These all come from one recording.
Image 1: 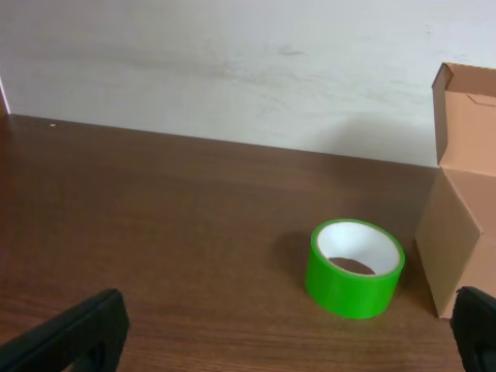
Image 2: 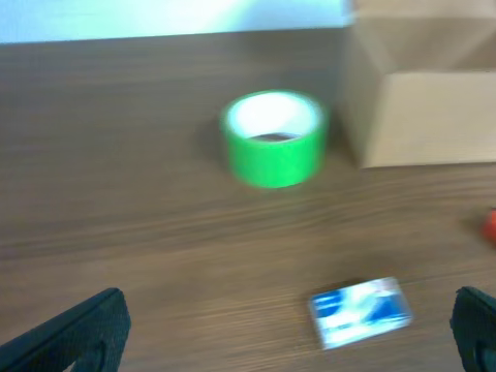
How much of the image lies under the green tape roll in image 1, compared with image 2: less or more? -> less
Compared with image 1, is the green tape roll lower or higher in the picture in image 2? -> higher
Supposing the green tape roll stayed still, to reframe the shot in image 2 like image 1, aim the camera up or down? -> up
